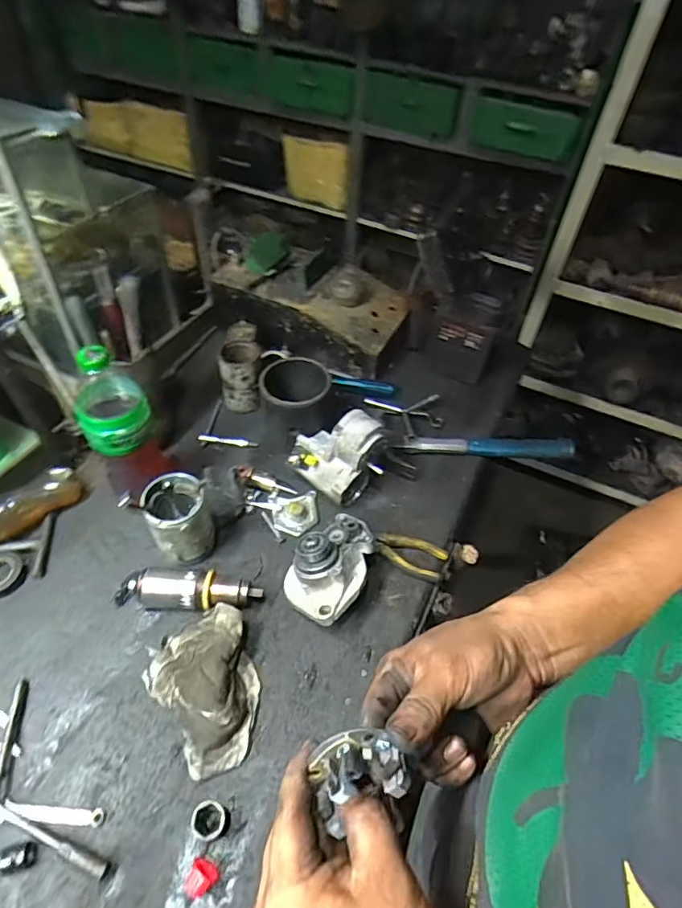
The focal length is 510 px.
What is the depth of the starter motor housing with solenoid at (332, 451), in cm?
74.8
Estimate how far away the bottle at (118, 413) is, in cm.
64.3
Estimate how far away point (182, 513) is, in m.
0.62
